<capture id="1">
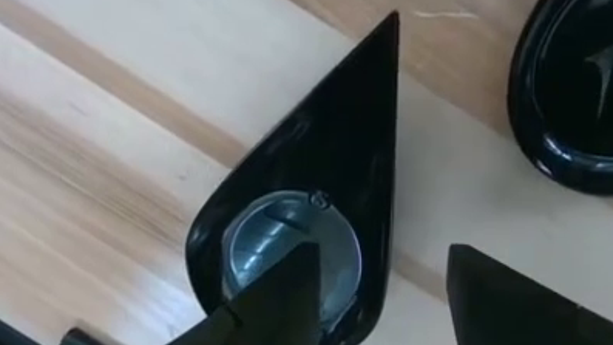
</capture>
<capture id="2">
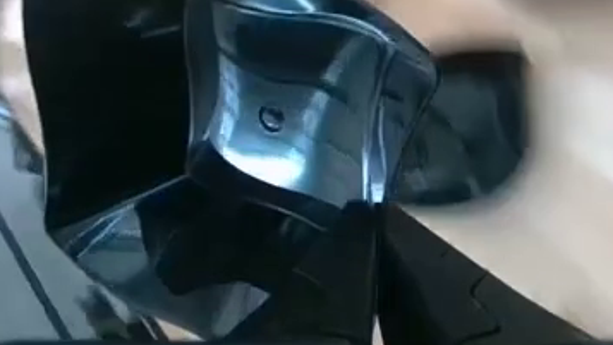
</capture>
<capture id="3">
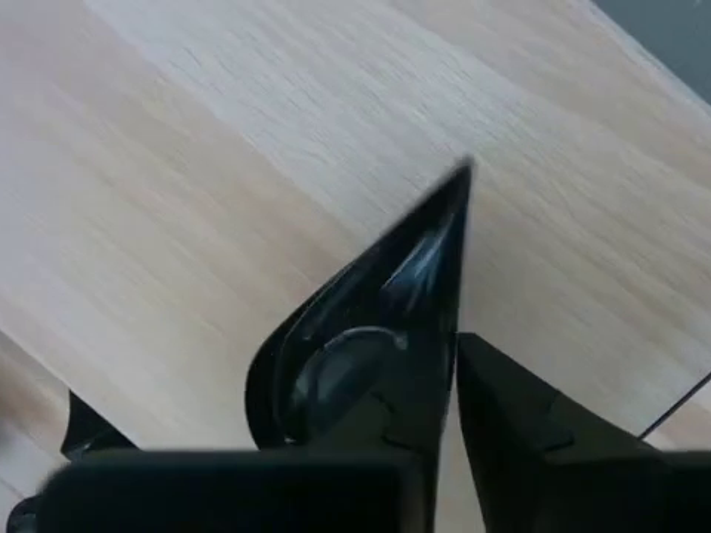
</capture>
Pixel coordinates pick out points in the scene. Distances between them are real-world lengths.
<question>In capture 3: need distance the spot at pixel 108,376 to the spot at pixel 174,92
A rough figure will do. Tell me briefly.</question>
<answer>Roughly 10 cm in a straight line.</answer>
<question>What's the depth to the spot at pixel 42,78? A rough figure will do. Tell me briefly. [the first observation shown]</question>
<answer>Around 14 cm.</answer>
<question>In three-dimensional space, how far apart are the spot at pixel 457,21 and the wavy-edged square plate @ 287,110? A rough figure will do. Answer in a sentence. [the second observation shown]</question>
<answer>I get 23 cm.</answer>
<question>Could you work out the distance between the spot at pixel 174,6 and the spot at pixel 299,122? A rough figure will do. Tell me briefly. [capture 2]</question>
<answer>Best guess: 4 cm.</answer>
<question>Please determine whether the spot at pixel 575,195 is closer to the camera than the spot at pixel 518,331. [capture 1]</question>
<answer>no</answer>
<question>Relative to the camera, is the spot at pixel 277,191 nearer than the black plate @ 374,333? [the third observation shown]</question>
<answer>no</answer>
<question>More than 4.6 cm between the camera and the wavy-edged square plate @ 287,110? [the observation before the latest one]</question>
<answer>yes</answer>
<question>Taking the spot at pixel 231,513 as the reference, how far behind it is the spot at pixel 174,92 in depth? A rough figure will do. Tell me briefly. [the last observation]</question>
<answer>Close to 11 cm.</answer>
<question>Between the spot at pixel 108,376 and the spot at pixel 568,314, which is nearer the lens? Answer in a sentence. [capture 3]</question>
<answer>The spot at pixel 568,314 sits closer.</answer>
